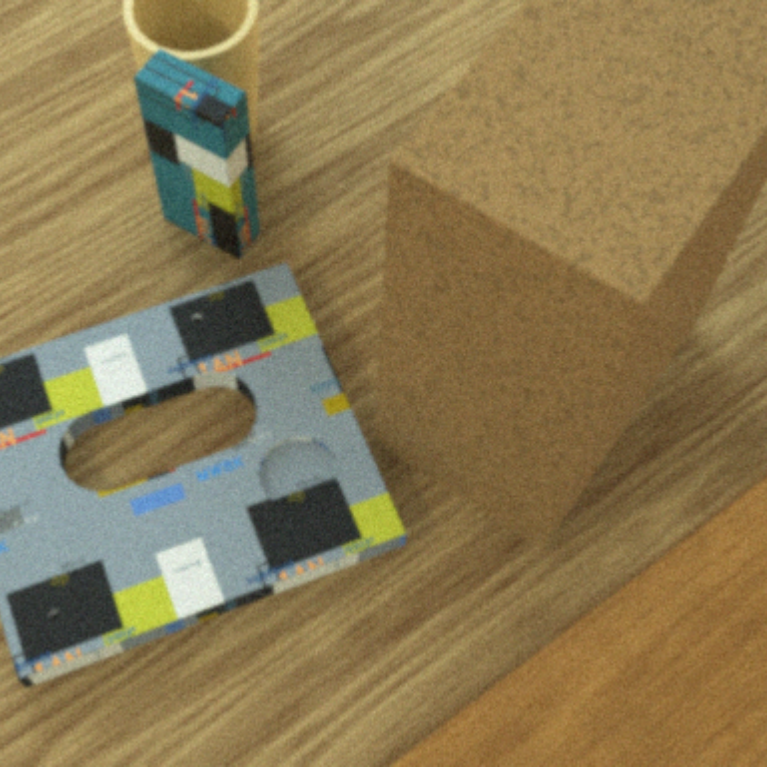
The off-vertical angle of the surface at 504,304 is 0 degrees.
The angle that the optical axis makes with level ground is 63 degrees.
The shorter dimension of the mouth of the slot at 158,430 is 4 centimetres.
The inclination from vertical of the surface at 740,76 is 90 degrees.
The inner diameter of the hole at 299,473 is 4 centimetres.
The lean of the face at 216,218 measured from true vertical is 0 degrees.
